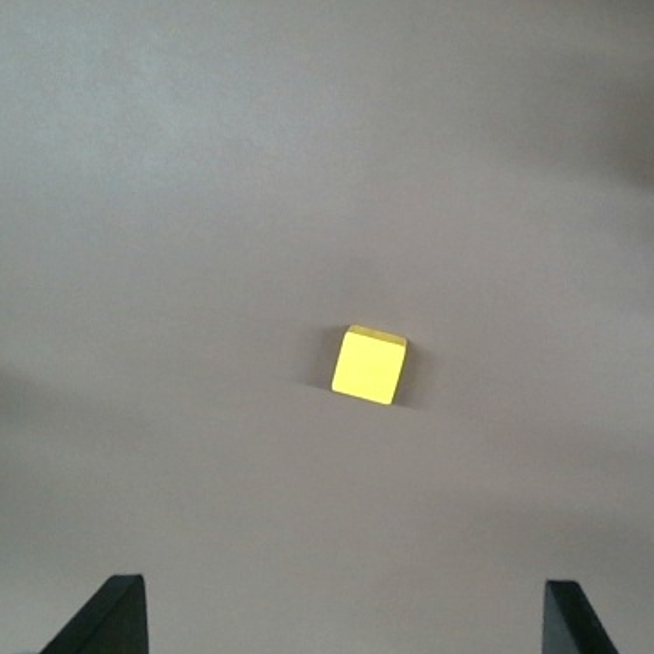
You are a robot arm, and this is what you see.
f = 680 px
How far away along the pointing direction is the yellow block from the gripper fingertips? The approach-axis offset between the TCP and the yellow block is 0.377 meters.
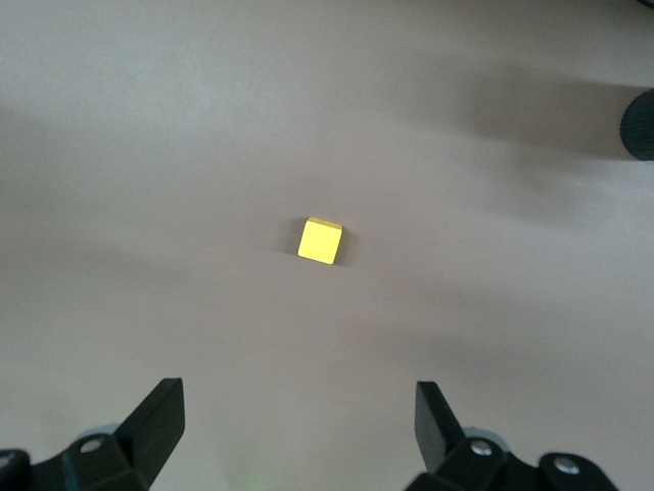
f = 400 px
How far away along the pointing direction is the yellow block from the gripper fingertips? The approach-axis offset between the TCP and the yellow block is 0.375 meters.
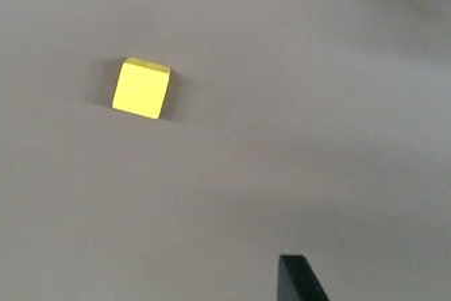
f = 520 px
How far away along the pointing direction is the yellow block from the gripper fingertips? The approach-axis offset between the TCP and the yellow block is 0.377 meters.
